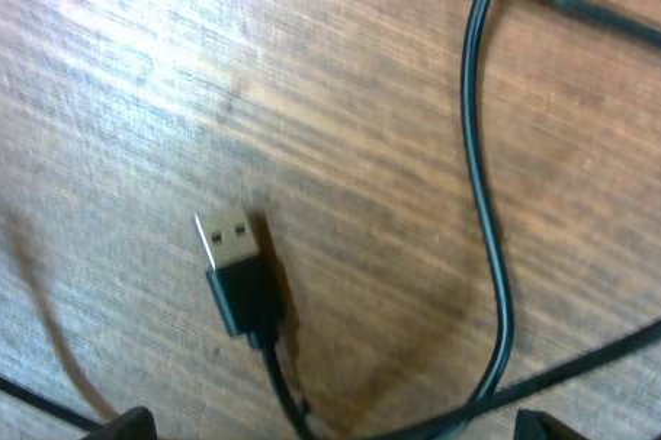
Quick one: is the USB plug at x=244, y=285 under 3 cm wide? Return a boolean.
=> true
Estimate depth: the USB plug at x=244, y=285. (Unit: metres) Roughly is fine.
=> 0.11 m
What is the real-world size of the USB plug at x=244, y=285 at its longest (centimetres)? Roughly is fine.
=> 4 cm
